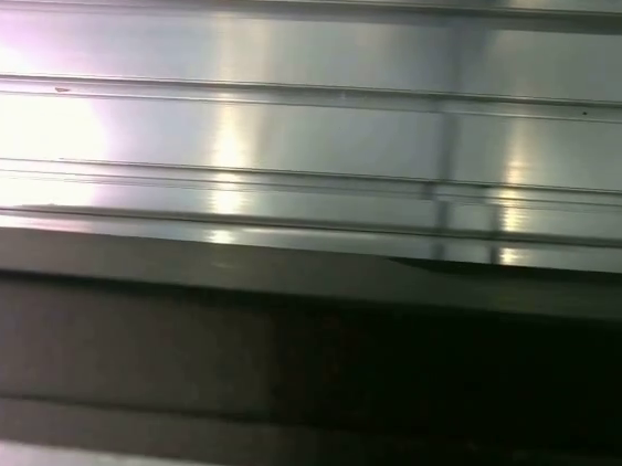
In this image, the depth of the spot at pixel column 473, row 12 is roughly 0.203m.
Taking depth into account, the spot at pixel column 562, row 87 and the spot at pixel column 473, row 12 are 0.054m apart.
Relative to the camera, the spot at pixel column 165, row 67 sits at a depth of 0.214m.
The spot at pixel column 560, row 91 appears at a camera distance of 0.201m.
